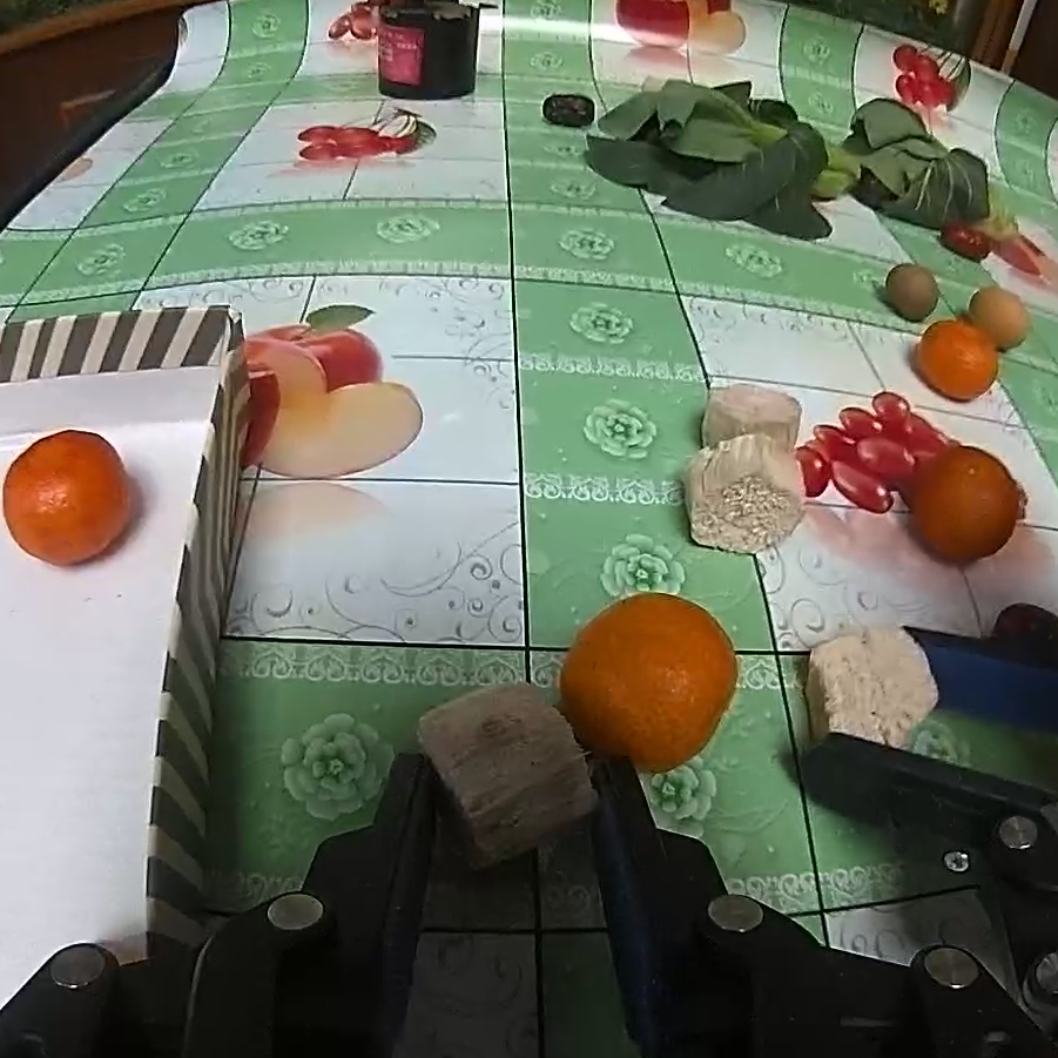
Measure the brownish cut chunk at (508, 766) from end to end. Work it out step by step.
True size: about 2.8 cm
Endpoints: (477, 689), (541, 846)
Size in the image = sqrt((541 - 477)^2 + (846 - 689)^2) = 170 px
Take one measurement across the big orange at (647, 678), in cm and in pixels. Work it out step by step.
True size: about 3.1 cm
Endpoints: (570, 644), (724, 713)
Size in the image = sqrt((724 - 570)^2 + (713 - 644)^2) = 169 px
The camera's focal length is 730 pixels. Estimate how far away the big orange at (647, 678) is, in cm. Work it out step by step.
Depth = focal length * true size / size in the image = 730 * 3.1 / 169 = 13.4 cm
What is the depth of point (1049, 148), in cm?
37.8
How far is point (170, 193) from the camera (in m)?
0.27
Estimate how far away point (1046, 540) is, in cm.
18.9
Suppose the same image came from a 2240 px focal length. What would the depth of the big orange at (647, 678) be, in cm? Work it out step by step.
Depth = focal length * true size / size in the image = 2240 * 3.1 / 169 = 41.1 cm
